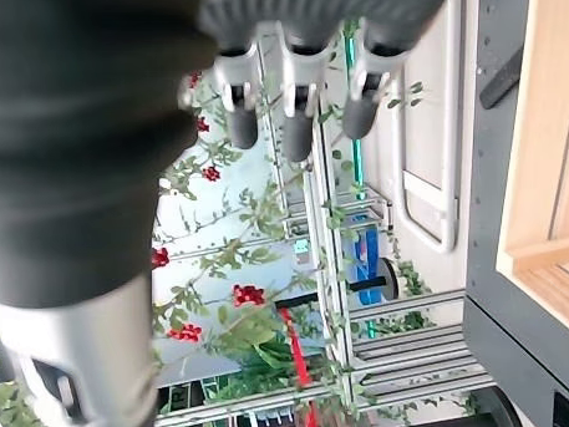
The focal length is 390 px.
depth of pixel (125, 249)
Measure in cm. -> About 6.1 centimetres.
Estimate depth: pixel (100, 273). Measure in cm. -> Maybe 6.0 centimetres.
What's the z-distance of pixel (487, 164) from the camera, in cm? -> It's about 56.6 centimetres away.
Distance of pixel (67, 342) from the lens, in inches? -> Close to 2.4 inches.
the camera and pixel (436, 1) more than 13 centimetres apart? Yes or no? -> no
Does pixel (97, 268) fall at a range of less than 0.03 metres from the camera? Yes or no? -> no
